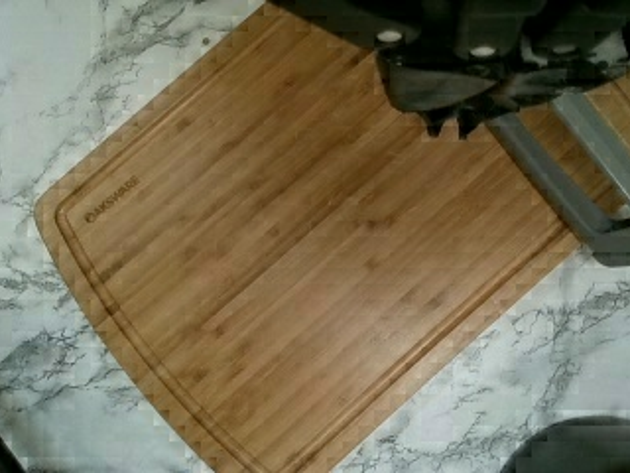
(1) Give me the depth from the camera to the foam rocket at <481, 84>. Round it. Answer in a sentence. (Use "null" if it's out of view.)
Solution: null
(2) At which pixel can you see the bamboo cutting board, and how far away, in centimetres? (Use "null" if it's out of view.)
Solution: <331, 257>, 44 centimetres
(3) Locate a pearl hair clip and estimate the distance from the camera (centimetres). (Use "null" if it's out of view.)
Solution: null
